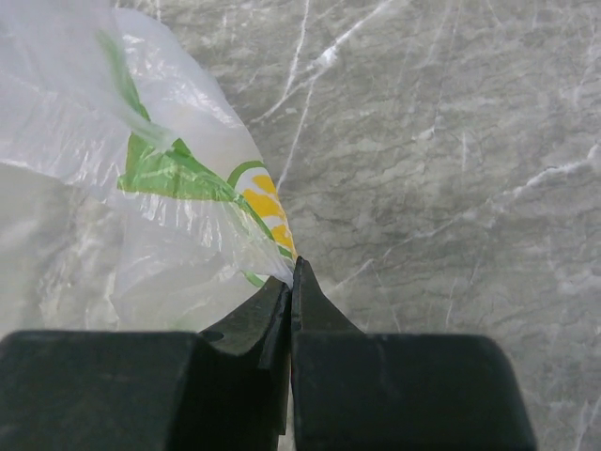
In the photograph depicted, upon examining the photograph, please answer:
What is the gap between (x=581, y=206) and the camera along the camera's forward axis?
0.770 feet

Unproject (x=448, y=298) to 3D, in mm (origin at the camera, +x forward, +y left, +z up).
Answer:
(239, -91, -48)

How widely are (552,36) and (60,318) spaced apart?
17.08 inches

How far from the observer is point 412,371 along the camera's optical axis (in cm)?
3.2

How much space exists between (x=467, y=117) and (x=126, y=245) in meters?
0.278

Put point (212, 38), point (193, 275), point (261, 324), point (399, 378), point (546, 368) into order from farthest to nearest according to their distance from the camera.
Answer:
point (212, 38) > point (193, 275) > point (546, 368) > point (261, 324) > point (399, 378)

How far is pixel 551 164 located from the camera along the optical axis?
244 mm

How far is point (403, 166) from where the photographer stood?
0.869 ft

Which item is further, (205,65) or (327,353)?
(205,65)

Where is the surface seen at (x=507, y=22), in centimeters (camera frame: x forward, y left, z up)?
(27.3, -15.0, 15.1)

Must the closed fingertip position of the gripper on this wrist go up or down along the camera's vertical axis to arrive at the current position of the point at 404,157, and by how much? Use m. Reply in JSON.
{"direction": "up", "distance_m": 0.066}

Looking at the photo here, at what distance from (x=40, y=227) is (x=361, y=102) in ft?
0.963

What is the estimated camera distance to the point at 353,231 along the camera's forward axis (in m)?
0.262

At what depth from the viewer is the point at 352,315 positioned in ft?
0.818

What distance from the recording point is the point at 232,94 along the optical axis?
0.309 metres

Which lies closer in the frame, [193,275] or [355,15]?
[193,275]

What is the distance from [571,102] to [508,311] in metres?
0.150

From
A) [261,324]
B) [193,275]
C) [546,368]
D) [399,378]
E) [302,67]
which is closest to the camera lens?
[399,378]

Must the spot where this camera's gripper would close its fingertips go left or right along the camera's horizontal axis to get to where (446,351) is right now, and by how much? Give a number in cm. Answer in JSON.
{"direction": "right", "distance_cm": 1.8}

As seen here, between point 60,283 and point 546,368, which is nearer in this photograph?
point 546,368

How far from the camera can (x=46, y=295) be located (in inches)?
11.93

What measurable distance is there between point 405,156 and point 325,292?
0.371ft

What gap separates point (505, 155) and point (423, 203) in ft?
0.211

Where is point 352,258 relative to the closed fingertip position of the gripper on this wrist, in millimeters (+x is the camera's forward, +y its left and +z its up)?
(108, -37, -6)

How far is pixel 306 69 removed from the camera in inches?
11.80

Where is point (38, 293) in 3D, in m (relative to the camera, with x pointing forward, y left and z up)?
(0.305, 0.225, -0.058)

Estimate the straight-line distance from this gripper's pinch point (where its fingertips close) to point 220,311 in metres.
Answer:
0.123
